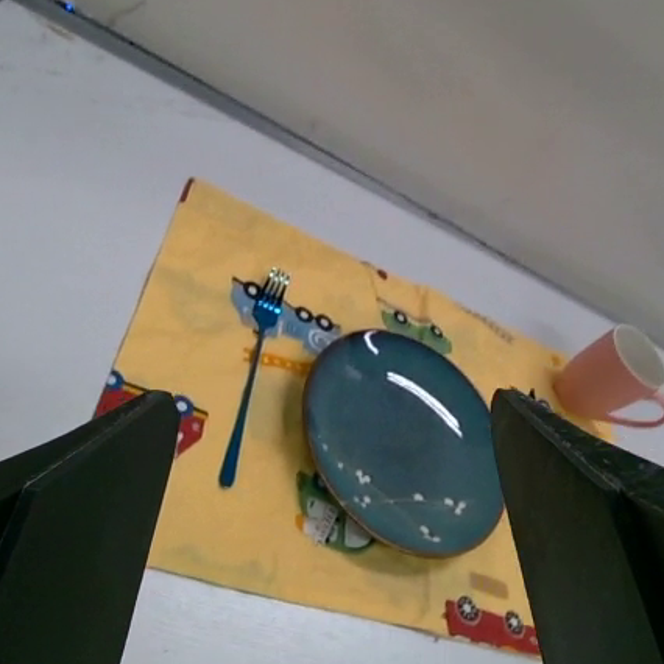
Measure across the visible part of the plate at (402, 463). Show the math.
True size ≈ 20.7 cm
Edges: (384, 331), (418, 555)
Size in the image = sqrt((418 - 384)^2 + (555 - 331)^2) = 227 px
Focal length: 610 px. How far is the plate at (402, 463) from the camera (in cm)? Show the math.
Distance from the camera = focal length * true size / size in the image = 610 * 20.7 / 227 = 55.6 cm
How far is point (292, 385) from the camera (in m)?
0.527
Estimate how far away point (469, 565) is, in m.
0.522
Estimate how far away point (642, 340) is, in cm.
68.9
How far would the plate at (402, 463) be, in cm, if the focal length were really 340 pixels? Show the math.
Distance from the camera = focal length * true size / size in the image = 340 * 20.7 / 227 = 31.0 cm
